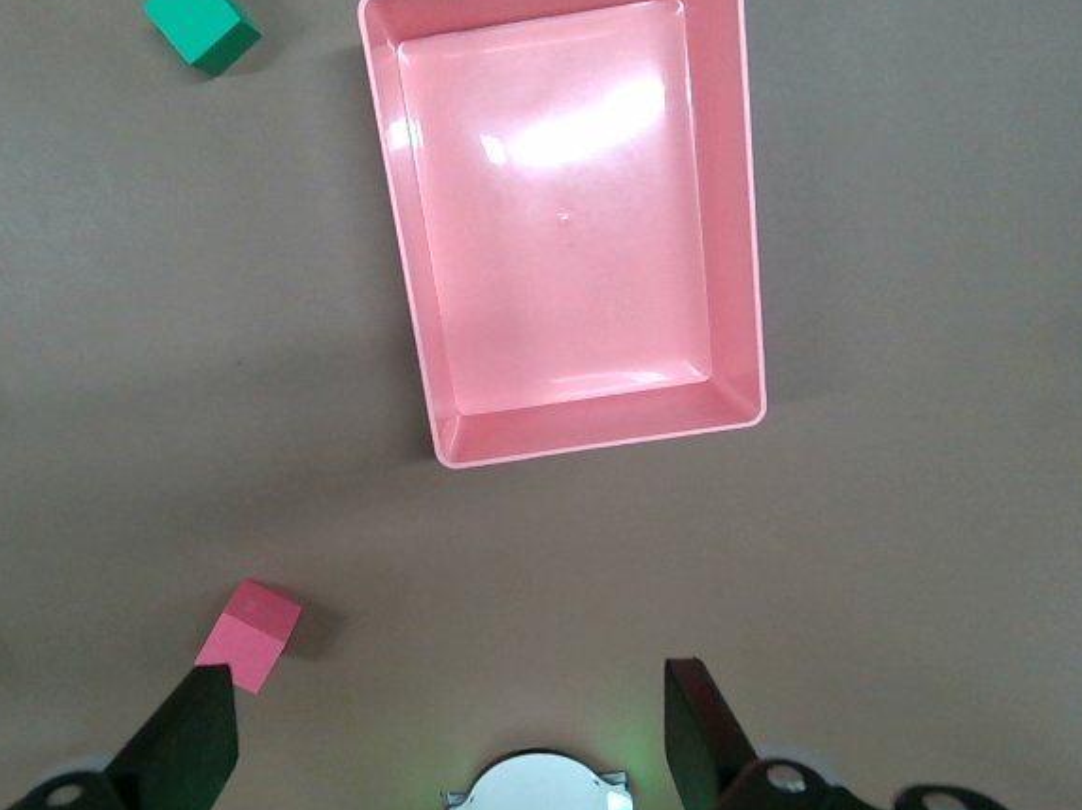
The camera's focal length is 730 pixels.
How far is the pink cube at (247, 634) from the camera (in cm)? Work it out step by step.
Real size ≈ 5.7 cm
Edges: (220, 619), (279, 652)
Apparent size = √((279 - 220)² + (652 - 619)²) = 68 px
Depth = focal length · real size / apparent size = 730 · 5.7 / 68 = 61.2 cm
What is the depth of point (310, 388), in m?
0.62
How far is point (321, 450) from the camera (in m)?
0.63
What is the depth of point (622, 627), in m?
0.68
